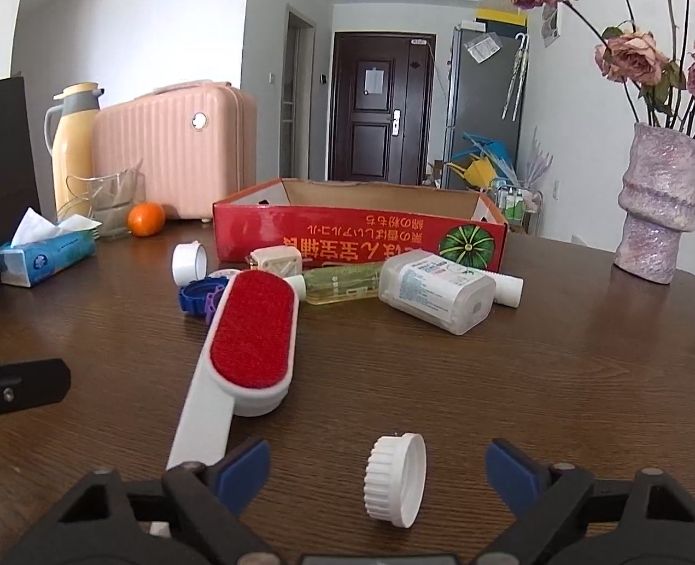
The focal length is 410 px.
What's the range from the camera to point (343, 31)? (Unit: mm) 4256 millimetres
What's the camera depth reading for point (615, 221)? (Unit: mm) 1073 millimetres
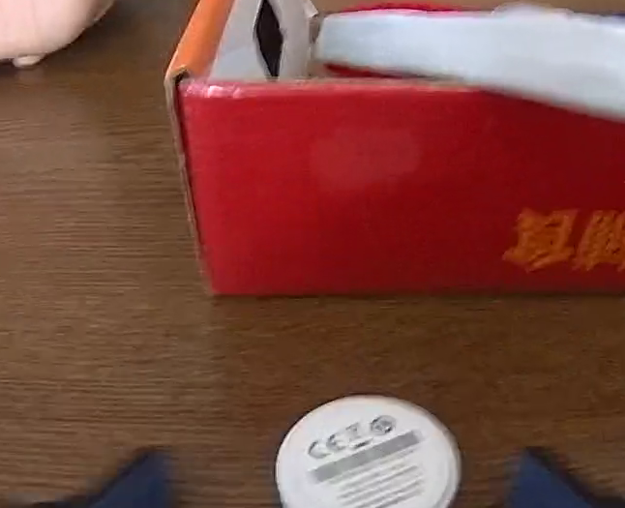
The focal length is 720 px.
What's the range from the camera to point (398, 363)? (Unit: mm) 194 millimetres
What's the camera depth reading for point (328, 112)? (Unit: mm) 171 millimetres
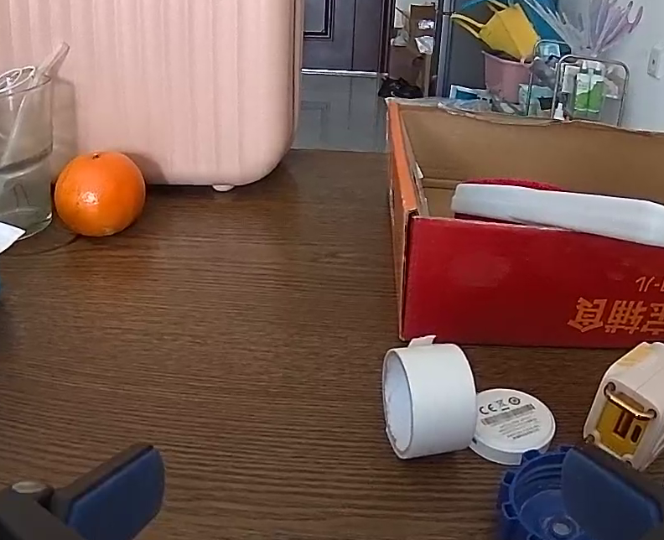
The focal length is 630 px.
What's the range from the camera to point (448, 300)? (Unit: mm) 303 millimetres
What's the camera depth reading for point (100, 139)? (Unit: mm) 457 millimetres
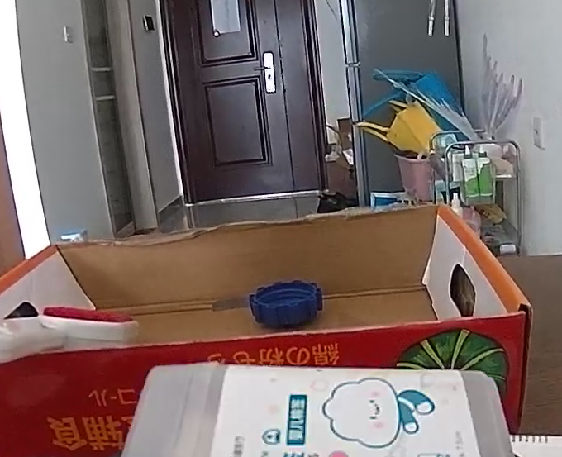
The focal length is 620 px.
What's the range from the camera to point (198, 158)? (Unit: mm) 4878 millimetres
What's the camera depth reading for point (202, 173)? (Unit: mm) 4903 millimetres
